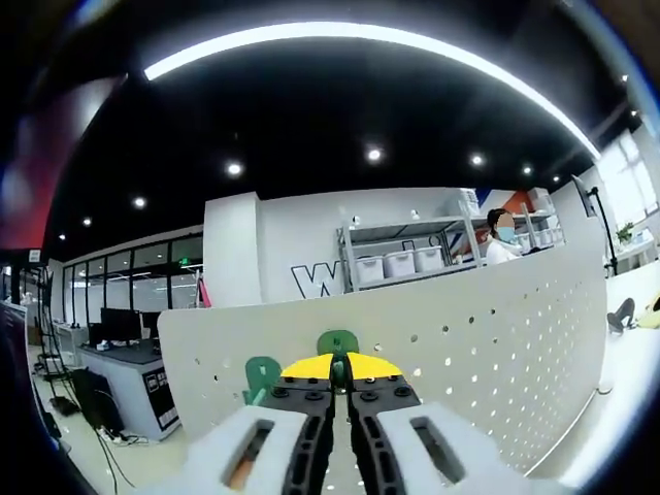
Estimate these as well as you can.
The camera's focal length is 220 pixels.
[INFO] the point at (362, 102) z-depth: 1.99 meters
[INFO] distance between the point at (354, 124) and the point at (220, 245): 2.15 meters
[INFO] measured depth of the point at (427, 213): 2.98 meters
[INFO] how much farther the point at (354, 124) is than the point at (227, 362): 2.15 meters
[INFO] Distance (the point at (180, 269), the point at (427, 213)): 3.99 meters
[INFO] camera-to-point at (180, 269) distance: 2.93 meters
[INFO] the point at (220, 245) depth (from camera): 2.33 meters
